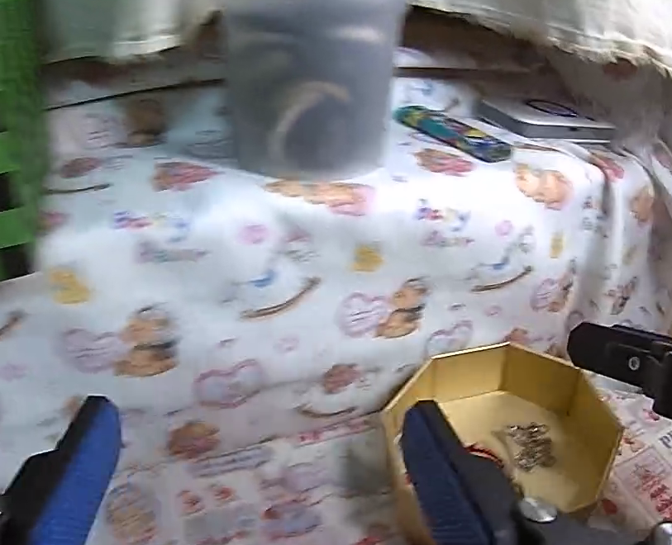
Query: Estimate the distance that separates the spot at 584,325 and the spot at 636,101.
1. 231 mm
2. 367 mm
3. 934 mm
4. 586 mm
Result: 1
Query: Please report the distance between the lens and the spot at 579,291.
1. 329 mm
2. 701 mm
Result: 1
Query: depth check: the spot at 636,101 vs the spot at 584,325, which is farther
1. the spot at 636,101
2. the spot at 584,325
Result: 1
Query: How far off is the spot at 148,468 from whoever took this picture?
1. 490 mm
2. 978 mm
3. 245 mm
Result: 3
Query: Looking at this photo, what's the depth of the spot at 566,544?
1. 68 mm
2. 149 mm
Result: 1
